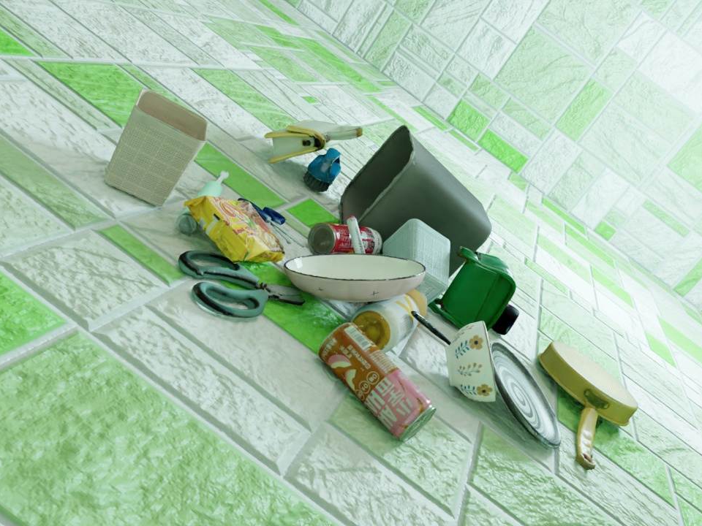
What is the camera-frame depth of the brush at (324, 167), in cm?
128.6
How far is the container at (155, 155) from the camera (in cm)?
85.2
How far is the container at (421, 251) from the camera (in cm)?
108.7
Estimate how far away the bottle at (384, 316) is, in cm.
93.9
